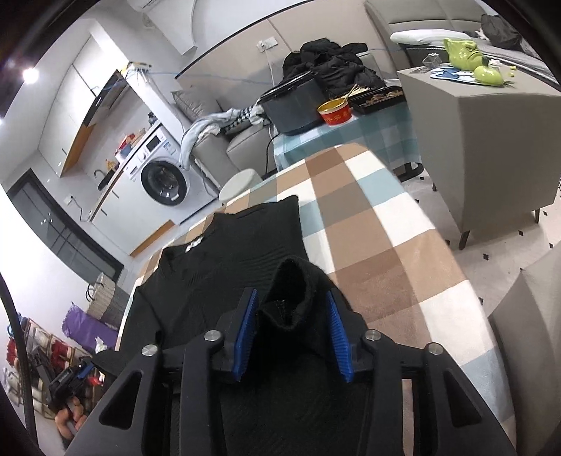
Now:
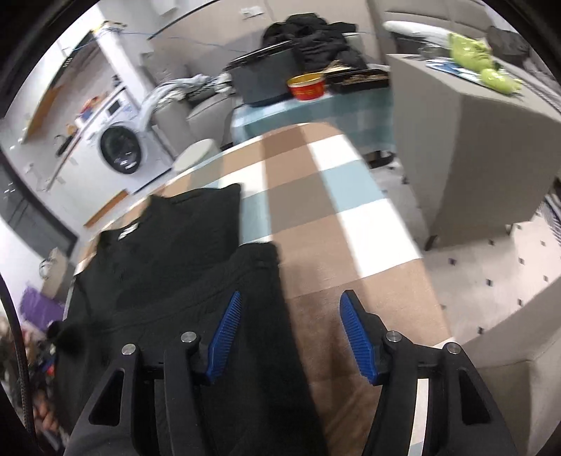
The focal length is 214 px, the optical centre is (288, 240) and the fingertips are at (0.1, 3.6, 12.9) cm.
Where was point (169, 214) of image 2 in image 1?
[234, 226]
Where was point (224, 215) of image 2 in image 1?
[286, 220]
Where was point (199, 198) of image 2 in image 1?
[262, 210]
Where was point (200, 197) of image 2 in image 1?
[263, 210]
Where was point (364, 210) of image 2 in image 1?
[393, 204]
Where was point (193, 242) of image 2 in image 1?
[262, 242]
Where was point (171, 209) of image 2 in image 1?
[236, 223]
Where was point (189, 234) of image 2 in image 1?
[258, 237]
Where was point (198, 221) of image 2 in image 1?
[262, 228]
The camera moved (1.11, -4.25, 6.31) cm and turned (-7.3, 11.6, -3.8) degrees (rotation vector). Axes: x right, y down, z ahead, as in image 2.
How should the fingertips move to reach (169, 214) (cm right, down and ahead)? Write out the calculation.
Same point in image 1: (234, 226)
Lens distortion: too large to triangulate
Estimated depth ≈ 27.5 cm
Right of the camera ≈ -17.3 cm
Down from the camera ≈ -3.9 cm
From the fingertips = (right, down, depth) − fingertips = (-17.3, -3.9, 27.5) − (0.1, 3.6, 12.9) = (-17.4, -7.5, 14.6) cm
If I closed now, would that point be between the fingertips? no
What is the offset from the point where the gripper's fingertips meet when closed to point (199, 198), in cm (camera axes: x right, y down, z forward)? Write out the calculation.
Same point in image 1: (262, 210)
Lens distortion: too large to triangulate
Estimated depth ≈ 26.7 cm
Right of the camera ≈ -12.0 cm
Down from the camera ≈ -5.7 cm
From the fingertips = (right, down, depth) − fingertips = (-12.0, -5.7, 26.7) − (0.1, 3.6, 12.9) = (-12.1, -9.3, 13.8) cm
If I closed now, would that point be between the fingertips? no
